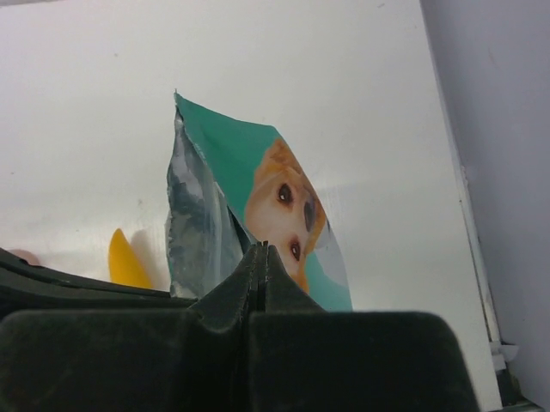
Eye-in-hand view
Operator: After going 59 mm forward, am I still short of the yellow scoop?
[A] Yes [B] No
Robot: [A] Yes
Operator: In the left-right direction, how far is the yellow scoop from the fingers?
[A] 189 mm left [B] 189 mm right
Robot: [A] 189 mm left
